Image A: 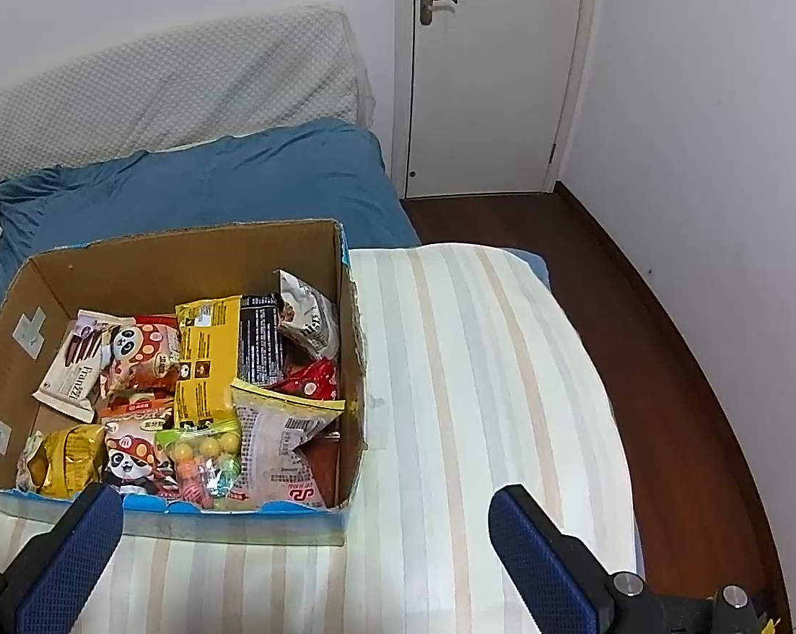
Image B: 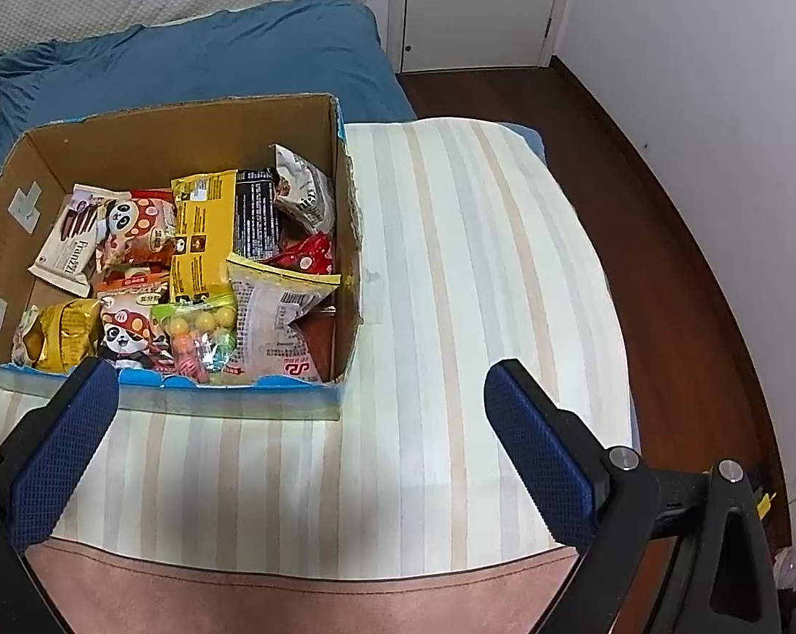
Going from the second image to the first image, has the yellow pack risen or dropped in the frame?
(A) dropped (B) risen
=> (A) dropped
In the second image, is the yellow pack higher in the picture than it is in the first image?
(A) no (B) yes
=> (B) yes
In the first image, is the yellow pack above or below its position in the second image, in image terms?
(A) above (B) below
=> (B) below
